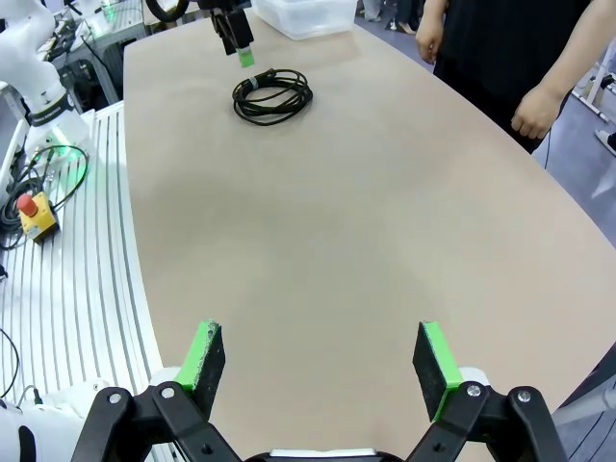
**Question:** Give me the depth of the surface at (286,178).
**Answer:** About 18.1 inches.

**Question:** Give me the depth of the surface at (410,200).
**Answer:** About 16.9 inches.

**Question:** Give me the depth of the surface at (187,176).
**Answer:** About 18.6 inches.

**Question:** Give me the depth of the surface at (117,22).
**Answer:** About 59.8 inches.

